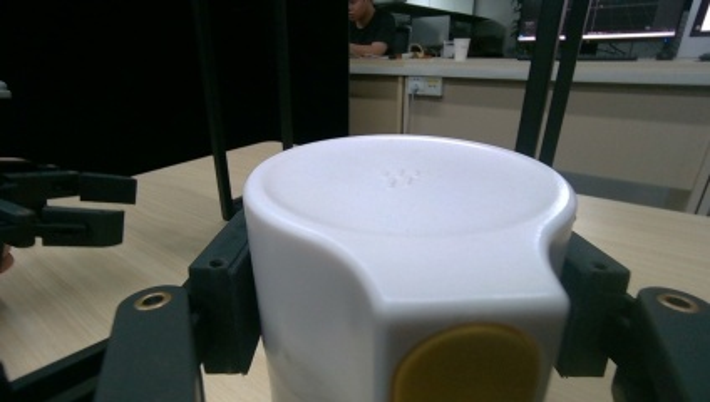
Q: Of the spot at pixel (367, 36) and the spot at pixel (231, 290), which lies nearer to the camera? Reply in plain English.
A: The spot at pixel (231, 290), I think.
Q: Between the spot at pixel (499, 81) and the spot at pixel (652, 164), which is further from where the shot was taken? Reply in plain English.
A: The more distant is the spot at pixel (499, 81).
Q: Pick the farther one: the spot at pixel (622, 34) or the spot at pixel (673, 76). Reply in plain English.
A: It's the spot at pixel (622, 34).
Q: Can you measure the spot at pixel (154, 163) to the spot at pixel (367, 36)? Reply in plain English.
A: Looks like 1.61 m.
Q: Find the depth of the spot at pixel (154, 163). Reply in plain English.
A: Approximately 1.30 m.
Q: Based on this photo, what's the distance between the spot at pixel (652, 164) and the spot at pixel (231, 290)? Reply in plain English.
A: Looks like 1.45 m.
